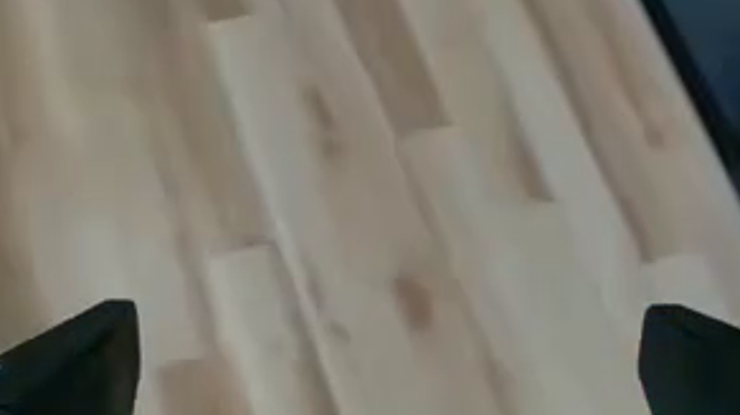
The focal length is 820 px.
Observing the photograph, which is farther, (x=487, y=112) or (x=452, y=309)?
(x=487, y=112)

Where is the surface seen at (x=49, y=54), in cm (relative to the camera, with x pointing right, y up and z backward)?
(-18.6, 8.9, -46.5)

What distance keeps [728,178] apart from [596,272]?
134 mm

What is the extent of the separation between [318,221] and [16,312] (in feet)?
0.563

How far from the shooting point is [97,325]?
0.094 m

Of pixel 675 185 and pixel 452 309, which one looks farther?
pixel 675 185

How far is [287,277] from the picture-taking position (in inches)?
18.12

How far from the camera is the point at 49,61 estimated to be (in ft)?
1.520

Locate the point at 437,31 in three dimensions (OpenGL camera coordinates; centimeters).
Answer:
(4.4, 11.7, -55.1)

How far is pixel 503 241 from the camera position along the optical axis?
50.9 cm

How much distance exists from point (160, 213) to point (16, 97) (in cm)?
10.5

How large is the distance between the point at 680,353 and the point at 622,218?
45.7cm

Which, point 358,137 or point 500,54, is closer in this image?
point 358,137

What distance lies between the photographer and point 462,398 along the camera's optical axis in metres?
0.465

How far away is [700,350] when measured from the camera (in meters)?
0.095

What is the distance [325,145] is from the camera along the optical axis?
0.497 meters

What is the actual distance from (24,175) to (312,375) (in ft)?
0.628

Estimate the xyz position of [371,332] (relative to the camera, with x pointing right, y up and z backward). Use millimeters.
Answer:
(0, -71, -463)

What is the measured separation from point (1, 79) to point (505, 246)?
12.24 inches

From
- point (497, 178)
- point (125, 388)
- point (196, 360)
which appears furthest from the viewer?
point (497, 178)

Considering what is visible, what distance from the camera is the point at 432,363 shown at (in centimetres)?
46.8

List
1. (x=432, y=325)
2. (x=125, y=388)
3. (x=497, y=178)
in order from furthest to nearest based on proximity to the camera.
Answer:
(x=497, y=178)
(x=432, y=325)
(x=125, y=388)

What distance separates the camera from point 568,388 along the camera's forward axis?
1.596ft
